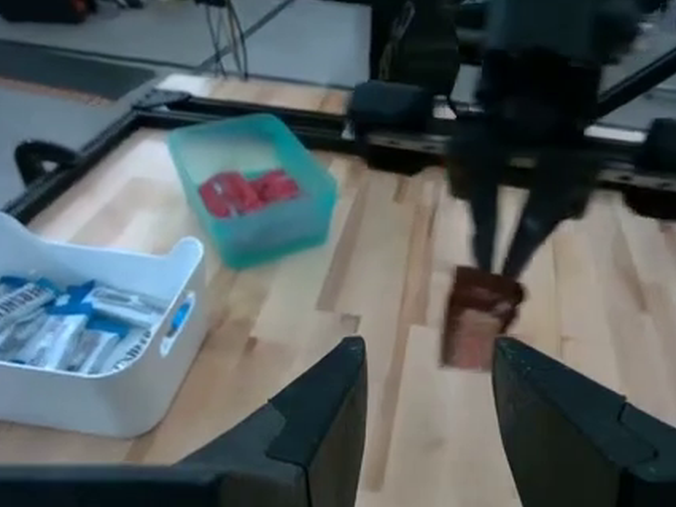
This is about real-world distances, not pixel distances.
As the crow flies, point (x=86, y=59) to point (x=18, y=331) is 3.20m.
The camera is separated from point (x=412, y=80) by 0.58m.
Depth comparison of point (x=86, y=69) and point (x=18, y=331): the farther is point (x=86, y=69).
